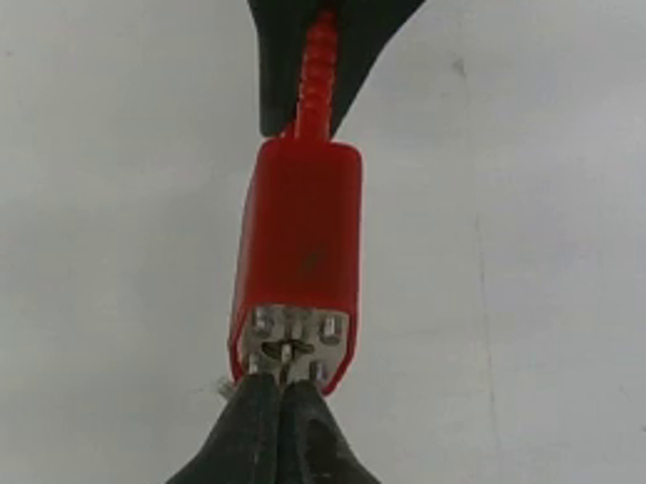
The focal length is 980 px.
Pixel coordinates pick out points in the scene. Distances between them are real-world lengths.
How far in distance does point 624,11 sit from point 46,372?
0.213m

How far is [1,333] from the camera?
24.7cm

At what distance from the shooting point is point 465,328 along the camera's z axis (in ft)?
0.962

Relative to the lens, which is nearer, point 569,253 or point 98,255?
point 98,255

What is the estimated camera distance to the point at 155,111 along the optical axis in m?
0.266

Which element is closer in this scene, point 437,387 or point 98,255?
point 98,255

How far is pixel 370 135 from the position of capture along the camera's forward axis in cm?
28.7

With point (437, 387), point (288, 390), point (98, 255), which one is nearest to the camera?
point (288, 390)

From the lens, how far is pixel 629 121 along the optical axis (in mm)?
319

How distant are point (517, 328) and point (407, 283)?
0.039m

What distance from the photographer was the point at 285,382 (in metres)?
0.141

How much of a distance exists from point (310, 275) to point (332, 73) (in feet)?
0.148

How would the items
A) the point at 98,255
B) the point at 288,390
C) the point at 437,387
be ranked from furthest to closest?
1. the point at 437,387
2. the point at 98,255
3. the point at 288,390

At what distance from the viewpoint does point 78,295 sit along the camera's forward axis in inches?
10.04

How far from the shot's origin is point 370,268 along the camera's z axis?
0.284 metres

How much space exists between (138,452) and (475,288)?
0.363 feet

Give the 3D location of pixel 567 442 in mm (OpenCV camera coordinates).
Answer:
(75, 62, 302)

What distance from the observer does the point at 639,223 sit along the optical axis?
1.042 ft

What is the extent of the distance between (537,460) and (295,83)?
0.533 feet

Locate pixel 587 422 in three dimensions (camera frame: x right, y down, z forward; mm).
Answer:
(82, 57, 305)

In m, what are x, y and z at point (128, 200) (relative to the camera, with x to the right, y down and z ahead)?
(-0.052, -0.011, 0.262)

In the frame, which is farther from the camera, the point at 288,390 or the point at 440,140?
the point at 440,140
